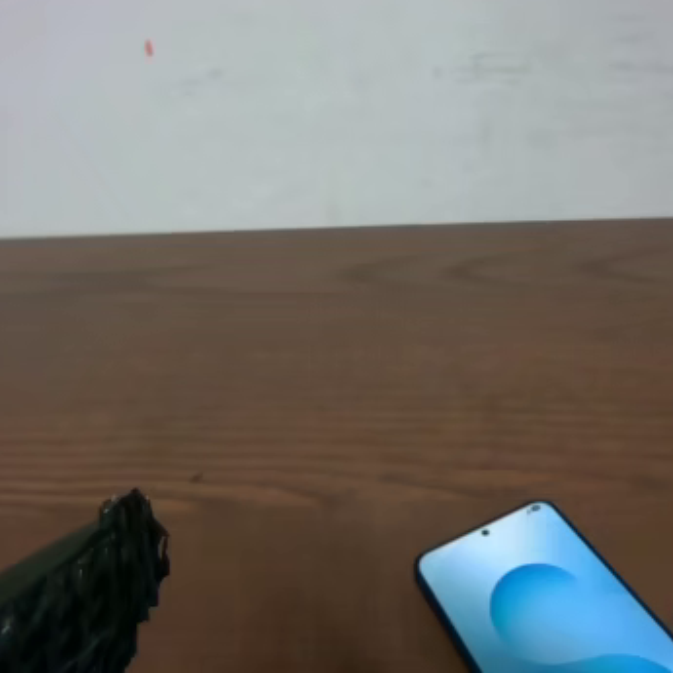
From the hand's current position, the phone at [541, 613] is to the right.
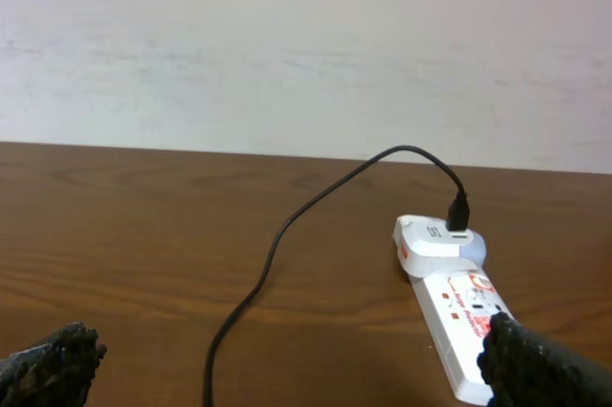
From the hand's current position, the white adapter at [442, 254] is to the right.
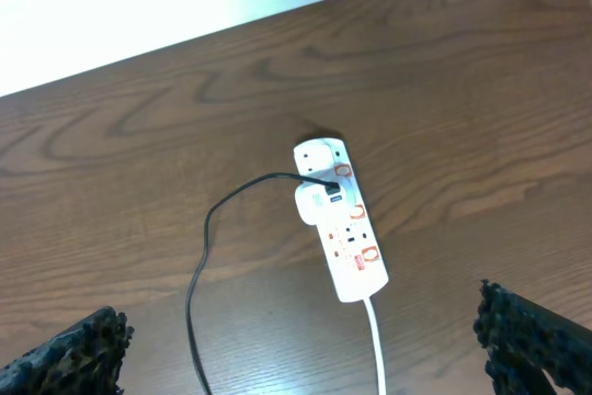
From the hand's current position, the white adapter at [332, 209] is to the right.
